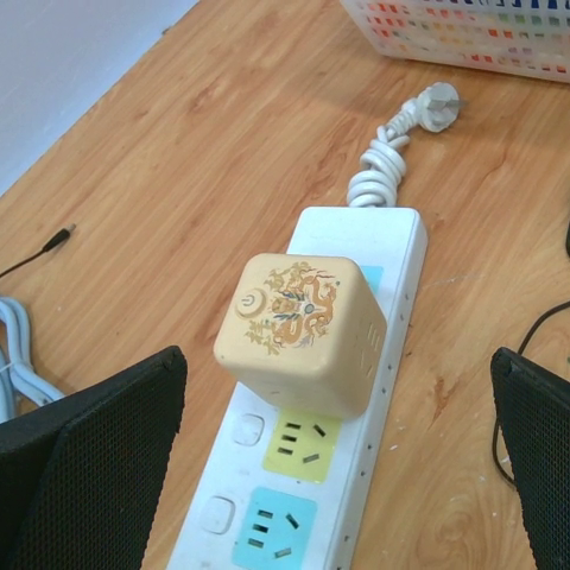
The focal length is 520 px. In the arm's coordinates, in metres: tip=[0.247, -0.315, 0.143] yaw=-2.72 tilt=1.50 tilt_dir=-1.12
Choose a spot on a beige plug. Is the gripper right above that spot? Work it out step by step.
Beige plug: at (299, 339)
Going straight down, the gripper lands at: (429, 475)
Offset right in the picture ≈ -0.031 m
Offset up in the picture ≈ 0.030 m
Picture right, in the arm's axes = (cos(yaw), sin(yaw)) = (cos(-2.72), sin(-2.72)) = (-0.912, -0.409)
Picture up, in the arm's axes = (-sin(yaw), cos(yaw)) = (0.409, -0.912)
Move = offset right × picture right + offset up × picture up = -0.031 × (-0.912, -0.409) + 0.030 × (0.409, -0.912) = (0.041, -0.015) m
New position = tip + move = (0.247, -0.315) + (0.041, -0.015) = (0.288, -0.330) m
Distance to move = √(0.041² + (-0.015)²) = 0.044 m
Lined up (within 0.02 m)? 0.044 ≥ 0.02, so no
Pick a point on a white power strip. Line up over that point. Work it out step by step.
White power strip: at (377, 236)
Going straight down, the gripper lands at: (429, 475)
Offset right in the picture ≈ -0.013 m
Offset up in the picture ≈ 0.124 m
Picture right, in the arm's axes = (cos(yaw), sin(yaw)) = (cos(-2.72), sin(-2.72)) = (-0.912, -0.409)
Picture up, in the arm's axes = (-sin(yaw), cos(yaw)) = (0.409, -0.912)
Move = offset right × picture right + offset up × picture up = -0.013 × (-0.912, -0.409) + 0.124 × (0.409, -0.912) = (0.063, -0.108) m
New position = tip + move = (0.247, -0.315) + (0.063, -0.108) = (0.310, -0.423) m
Distance to move = √(0.063² + (-0.108)²) = 0.125 m
Already lined up (within 0.02 m)? 0.125 ≥ 0.02, so no
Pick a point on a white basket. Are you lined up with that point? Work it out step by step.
White basket: at (558, 40)
Going straight down, the gripper lands at: (429, 475)
Offset right in the picture ≈ 0.109 m
Offset up in the picture ≈ 0.234 m
Picture right, in the arm's axes = (cos(yaw), sin(yaw)) = (cos(-2.72), sin(-2.72)) = (-0.912, -0.409)
Picture up, in the arm's axes = (-sin(yaw), cos(yaw)) = (0.409, -0.912)
Move = offset right × picture right + offset up × picture up = 0.109 × (-0.912, -0.409) + 0.234 × (0.409, -0.912) = (-0.004, -0.258) m
New position = tip + move = (0.247, -0.315) + (-0.004, -0.258) = (0.243, -0.573) m
Distance to move = √((-0.004)² + (-0.258)²) = 0.258 m
Lined up (within 0.02 m)? 0.258 ≥ 0.02, so no
